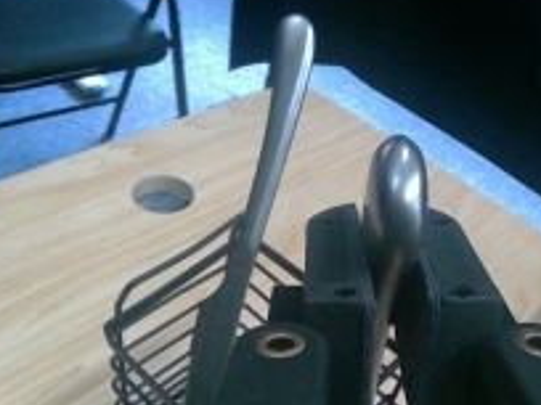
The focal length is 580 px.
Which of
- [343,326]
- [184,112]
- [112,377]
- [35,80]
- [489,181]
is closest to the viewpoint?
[343,326]

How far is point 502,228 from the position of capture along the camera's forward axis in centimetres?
51.5

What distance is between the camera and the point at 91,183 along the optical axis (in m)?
0.487

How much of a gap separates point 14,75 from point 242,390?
3.325 ft

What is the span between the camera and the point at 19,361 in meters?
0.353

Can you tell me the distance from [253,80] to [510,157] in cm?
88.9

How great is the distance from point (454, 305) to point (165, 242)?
1.269ft

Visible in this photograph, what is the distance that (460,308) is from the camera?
0.244 ft

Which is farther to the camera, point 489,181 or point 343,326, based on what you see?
point 489,181

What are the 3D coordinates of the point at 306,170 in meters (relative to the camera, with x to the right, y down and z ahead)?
(0.035, -0.029, 0.545)

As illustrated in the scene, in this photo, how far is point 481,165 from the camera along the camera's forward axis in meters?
1.479

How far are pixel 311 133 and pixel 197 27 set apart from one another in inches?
66.49

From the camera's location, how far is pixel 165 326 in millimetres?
374

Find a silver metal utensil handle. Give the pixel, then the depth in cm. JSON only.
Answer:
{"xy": [393, 202], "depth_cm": 8.4}

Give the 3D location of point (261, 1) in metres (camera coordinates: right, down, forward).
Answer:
(-0.019, -0.509, 1.497)

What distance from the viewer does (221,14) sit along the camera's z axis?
2285mm

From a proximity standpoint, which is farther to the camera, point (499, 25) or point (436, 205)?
point (499, 25)

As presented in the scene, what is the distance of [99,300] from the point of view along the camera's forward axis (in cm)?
39.6
